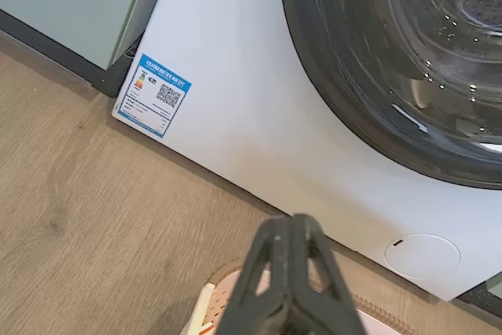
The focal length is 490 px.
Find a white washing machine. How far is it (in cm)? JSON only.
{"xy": [484, 10], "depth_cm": 50.4}
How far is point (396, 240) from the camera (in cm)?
72.8
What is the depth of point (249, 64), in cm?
57.2
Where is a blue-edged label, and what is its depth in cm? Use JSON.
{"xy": [157, 86], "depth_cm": 61.9}
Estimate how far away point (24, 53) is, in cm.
69.0
